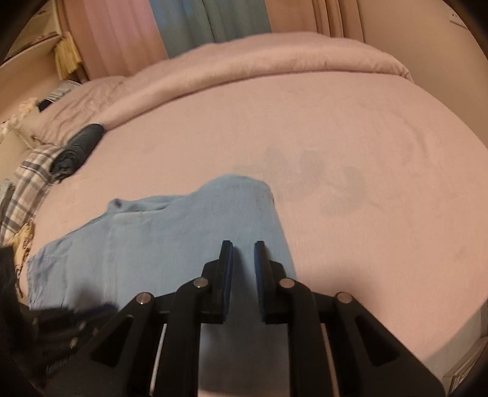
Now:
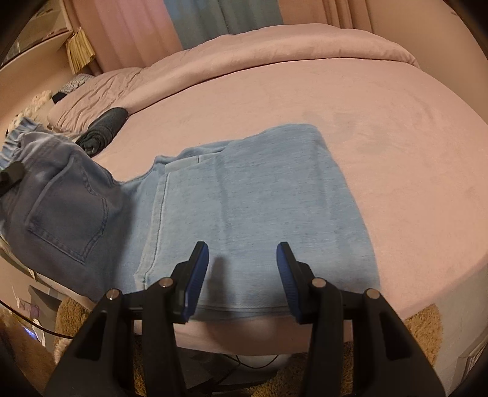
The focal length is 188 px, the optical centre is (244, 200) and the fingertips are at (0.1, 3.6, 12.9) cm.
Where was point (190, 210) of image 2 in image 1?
[134, 274]
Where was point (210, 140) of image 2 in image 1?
[159, 190]
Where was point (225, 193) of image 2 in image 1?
[165, 258]
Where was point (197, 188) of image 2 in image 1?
[140, 251]
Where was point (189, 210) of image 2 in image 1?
[134, 274]
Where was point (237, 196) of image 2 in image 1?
[175, 262]
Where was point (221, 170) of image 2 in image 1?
[160, 233]
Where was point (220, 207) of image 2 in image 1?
[161, 273]
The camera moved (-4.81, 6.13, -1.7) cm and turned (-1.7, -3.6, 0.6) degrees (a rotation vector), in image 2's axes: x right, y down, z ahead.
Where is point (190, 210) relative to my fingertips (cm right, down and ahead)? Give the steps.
In image 1: (134, 274)
Lens distortion: too large to triangulate
Depth by eye ≈ 18.3 cm
Right of the camera ≈ -5.5 cm
Down from the camera ≈ 1.0 cm
Offset = (right, down, depth) − fingertips = (-5.5, 1.0, 18.3) − (0.1, 3.6, 12.9) = (-5.6, -2.6, 5.4) cm
If I closed now, would that point be between the fingertips? no
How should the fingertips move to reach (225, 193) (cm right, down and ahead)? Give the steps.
In image 1: (165, 258)
Lens distortion: too large to triangulate
Depth by eye ≈ 18.1 cm
Right of the camera = (x − centre x) × depth / focal length = (225 − 244) × 18.1 / 188 = -1.8 cm
Down from the camera = (y − centre y) × depth / focal length = (193 − 200) × 18.1 / 188 = -0.7 cm
Offset = (right, down, depth) − fingertips = (-1.8, -0.7, 18.1) − (0.1, 3.6, 12.9) = (-1.9, -4.3, 5.2) cm
If I closed now, would that point be between the fingertips? no
